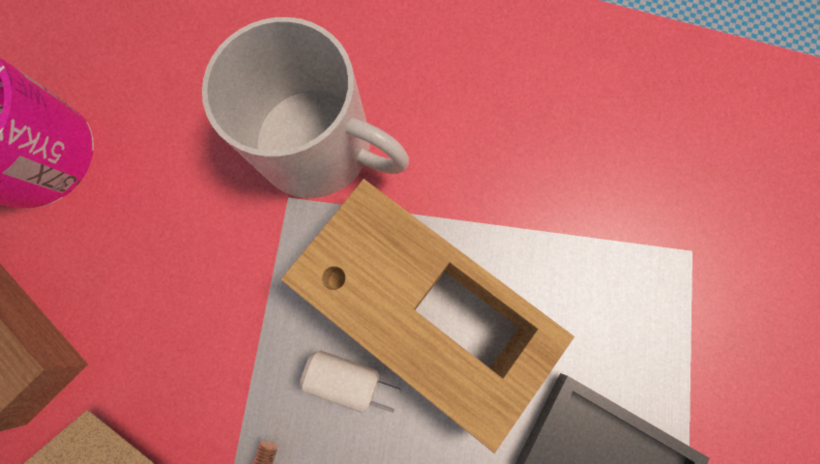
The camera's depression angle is 78 degrees.
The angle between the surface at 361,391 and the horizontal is 0 degrees.
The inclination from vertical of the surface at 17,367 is 90 degrees.
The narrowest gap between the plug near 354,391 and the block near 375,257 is 1.0 cm.
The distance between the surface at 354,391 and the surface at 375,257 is 8.2 cm.
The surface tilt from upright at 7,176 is 2 degrees.
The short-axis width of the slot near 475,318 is 3.4 cm.
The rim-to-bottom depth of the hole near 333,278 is 2.0 cm.
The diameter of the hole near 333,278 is 1.4 cm.
